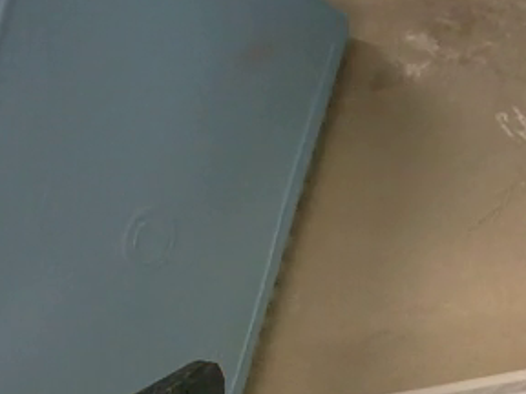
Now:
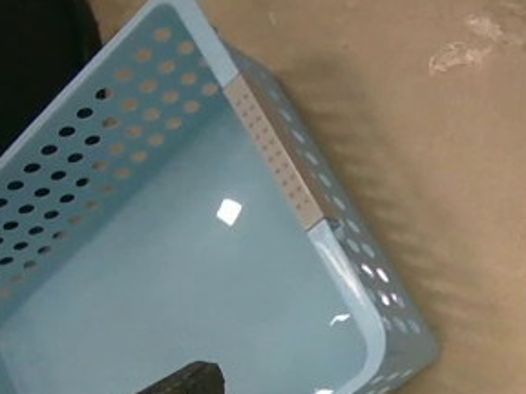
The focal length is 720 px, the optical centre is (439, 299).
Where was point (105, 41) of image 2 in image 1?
hidden
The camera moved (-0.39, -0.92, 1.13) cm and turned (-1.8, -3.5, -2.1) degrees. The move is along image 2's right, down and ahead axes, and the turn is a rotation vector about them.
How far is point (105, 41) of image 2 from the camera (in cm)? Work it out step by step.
Same point in image 1: hidden, so can't triangulate
Depth by eye ≈ 45.4 cm
